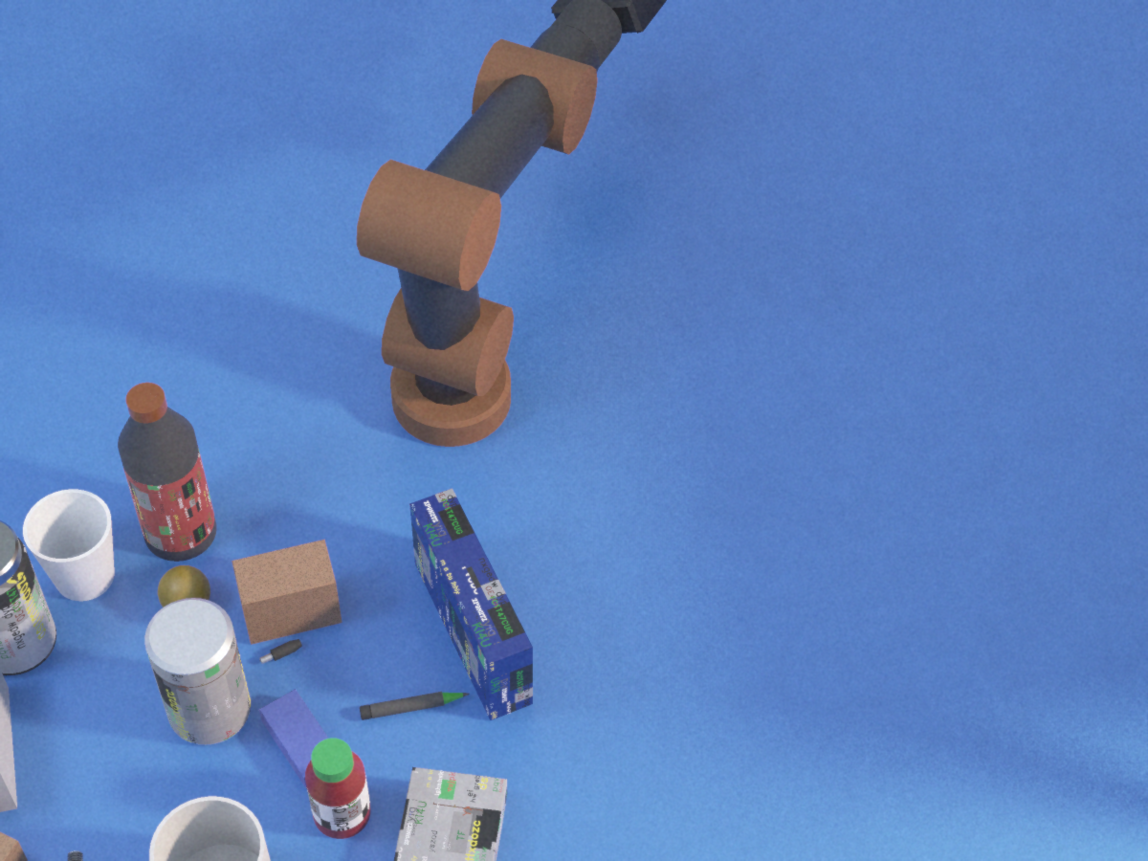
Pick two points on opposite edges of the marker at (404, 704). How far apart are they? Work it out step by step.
Real size ≈ 8.8 cm
Endpoints: (360, 713), (469, 693)
Apparent size = sqrt((469 - 360)^2 + (713 - 693)^2) = 111 px
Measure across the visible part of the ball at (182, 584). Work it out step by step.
Real size ≈ 4.0 cm
Endpoints: (157, 588), (208, 581)
Apparent size = sqrt((208 - 157)^2 + (588 - 581)^2) = 51 px
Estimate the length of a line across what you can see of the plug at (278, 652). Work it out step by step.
Real size ≈ 3.5 cm
Endpoints: (261, 661), (300, 642)
Apparent size = sqrt((300 - 261)^2 + (661 - 642)^2) = 43 px
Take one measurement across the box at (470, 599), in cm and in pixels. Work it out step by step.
Real size ≈ 18.4 cm
Endpoints: (422, 499), (522, 707)
Apparent size = sqrt((522 - 422)^2 + (707 - 499)^2) = 231 px
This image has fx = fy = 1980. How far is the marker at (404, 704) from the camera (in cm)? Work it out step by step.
Distance = focal length * real size / apparent size = 1980 * 8.8 / 111 = 157.0 cm
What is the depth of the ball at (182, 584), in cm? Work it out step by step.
Distance = focal length * real size / apparent size = 1980 * 4.0 / 51 = 155.3 cm
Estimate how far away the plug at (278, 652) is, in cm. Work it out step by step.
Distance = focal length * real size / apparent size = 1980 * 3.5 / 43 = 161.2 cm
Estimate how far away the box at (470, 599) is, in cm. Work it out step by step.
Distance = focal length * real size / apparent size = 1980 * 18.4 / 231 = 157.7 cm
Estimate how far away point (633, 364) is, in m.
1.800
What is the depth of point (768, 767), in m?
1.565
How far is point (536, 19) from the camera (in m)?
2.067
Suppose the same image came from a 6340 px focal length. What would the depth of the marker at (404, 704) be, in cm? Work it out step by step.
Distance = focal length * real size / apparent size = 6340 * 8.8 / 111 = 502.6 cm
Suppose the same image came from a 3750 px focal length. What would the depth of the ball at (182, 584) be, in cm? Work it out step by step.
Distance = focal length * real size / apparent size = 3750 * 4.0 / 51 = 294.1 cm
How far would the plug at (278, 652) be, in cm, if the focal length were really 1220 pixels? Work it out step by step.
Distance = focal length * real size / apparent size = 1220 * 3.5 / 43 = 99.3 cm
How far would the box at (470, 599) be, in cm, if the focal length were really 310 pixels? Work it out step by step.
Distance = focal length * real size / apparent size = 310 * 18.4 / 231 = 24.7 cm
